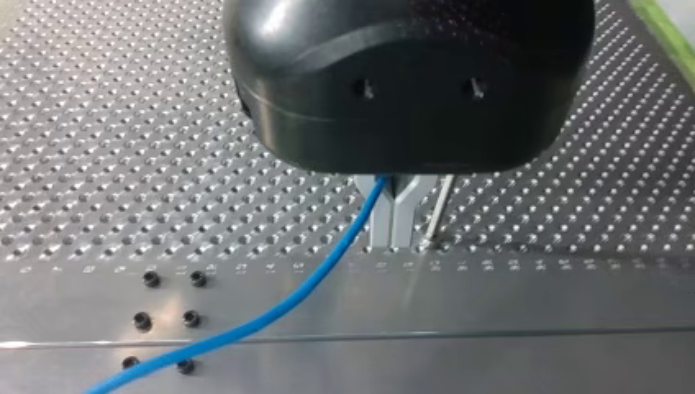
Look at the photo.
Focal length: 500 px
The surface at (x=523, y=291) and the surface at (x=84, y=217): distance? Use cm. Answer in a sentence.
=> Taking depth into account, the surface at (x=523, y=291) and the surface at (x=84, y=217) are 32.3 cm apart.
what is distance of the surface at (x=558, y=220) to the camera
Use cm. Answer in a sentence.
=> Looking through the camera, the surface at (x=558, y=220) is about 40.5 cm away.
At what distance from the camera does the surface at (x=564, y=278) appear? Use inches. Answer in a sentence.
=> Looking through the camera, the surface at (x=564, y=278) is about 14.5 in away.
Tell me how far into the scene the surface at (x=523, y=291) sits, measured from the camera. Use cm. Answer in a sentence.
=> The depth of the surface at (x=523, y=291) is 35.8 cm.
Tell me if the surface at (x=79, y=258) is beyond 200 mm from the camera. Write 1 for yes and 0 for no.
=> 1
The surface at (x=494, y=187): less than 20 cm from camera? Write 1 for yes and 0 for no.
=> 0
